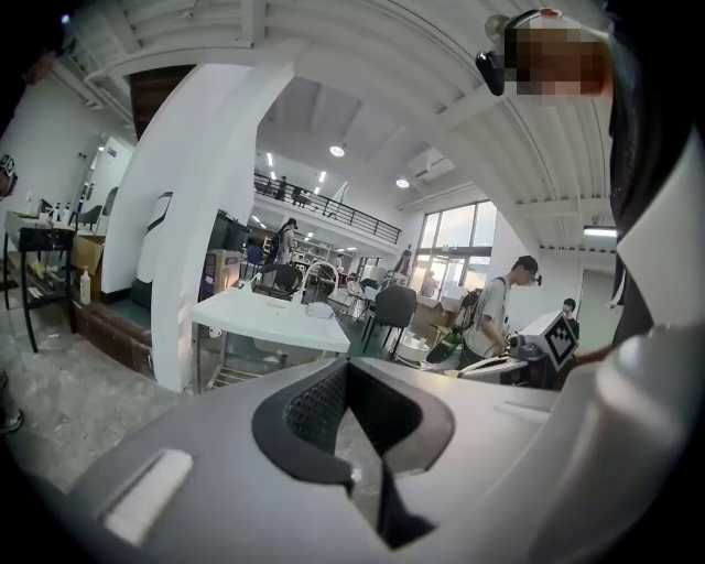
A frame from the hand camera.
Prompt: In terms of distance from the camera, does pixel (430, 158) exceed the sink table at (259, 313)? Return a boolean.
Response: True

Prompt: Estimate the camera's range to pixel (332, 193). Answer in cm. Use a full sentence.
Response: From the lens, pixel (332, 193) is about 666.3 centimeters away.

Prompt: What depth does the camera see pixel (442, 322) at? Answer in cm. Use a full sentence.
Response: The distance between the lens and pixel (442, 322) is 356.1 centimeters.

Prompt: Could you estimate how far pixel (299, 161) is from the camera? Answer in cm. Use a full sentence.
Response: Pixel (299, 161) is at a depth of 541.0 centimeters.

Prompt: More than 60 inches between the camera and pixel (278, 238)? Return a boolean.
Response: True

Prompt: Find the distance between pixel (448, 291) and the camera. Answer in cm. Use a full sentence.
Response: The range from the camera to pixel (448, 291) is 498.5 centimeters.

